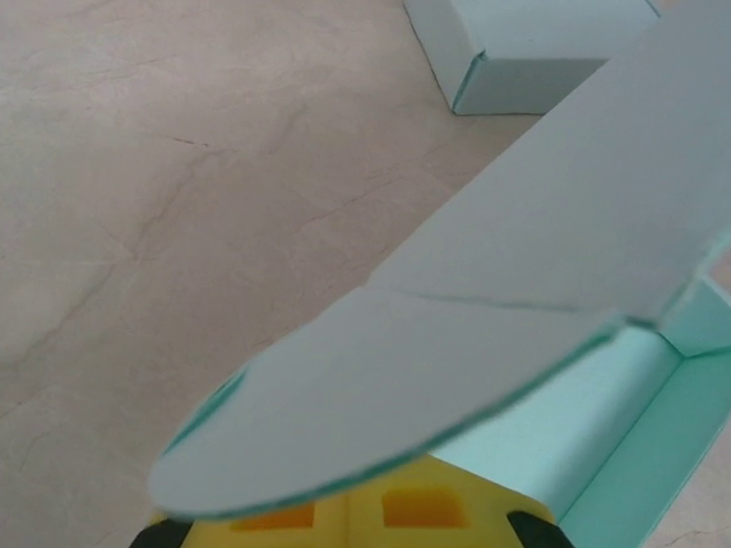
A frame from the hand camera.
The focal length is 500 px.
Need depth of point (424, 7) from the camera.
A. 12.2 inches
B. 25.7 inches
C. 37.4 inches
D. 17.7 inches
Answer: A
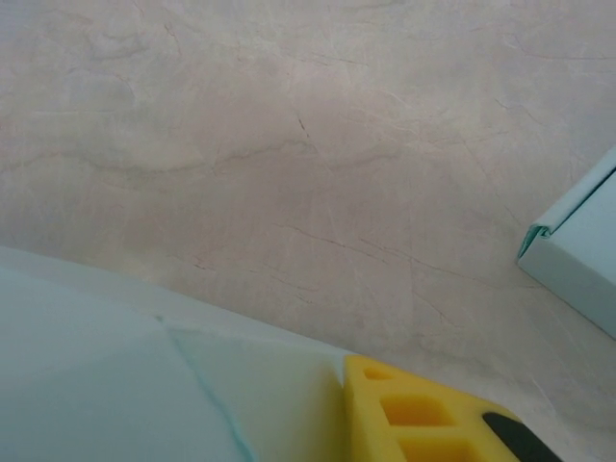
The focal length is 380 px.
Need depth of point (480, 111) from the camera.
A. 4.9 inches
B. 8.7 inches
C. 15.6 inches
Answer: B
